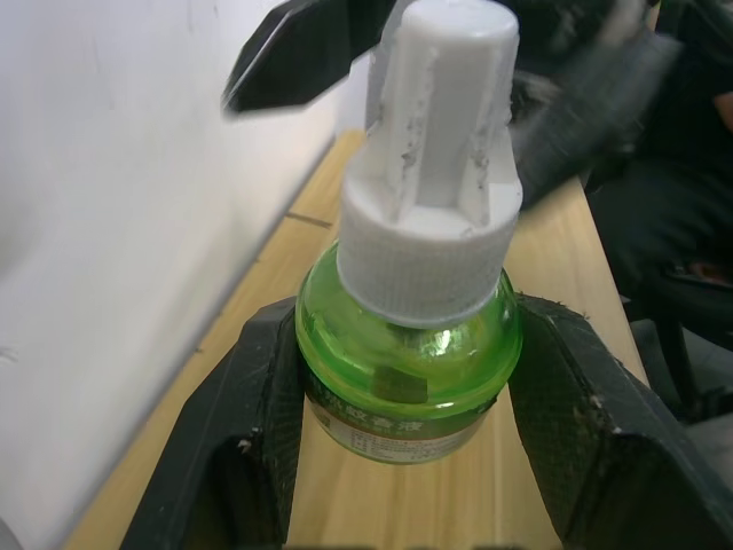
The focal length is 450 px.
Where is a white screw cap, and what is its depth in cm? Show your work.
Pixel: (431, 195)
Endpoints: (356, 156), (514, 168)
Size in the image = √((514 - 356)² + (168 - 156)²) = 158 px
Physical size ≈ 2.1 cm
Depth = focal length × physical size / size in the image = 450 × 2.1 / 158 = 6.0 cm
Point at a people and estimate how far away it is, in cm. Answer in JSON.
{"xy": [660, 212], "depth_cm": 86.3}
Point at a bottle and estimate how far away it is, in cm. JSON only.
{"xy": [408, 331], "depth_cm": 6.7}
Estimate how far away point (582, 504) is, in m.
0.064
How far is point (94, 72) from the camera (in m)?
0.183
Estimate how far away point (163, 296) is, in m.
0.258
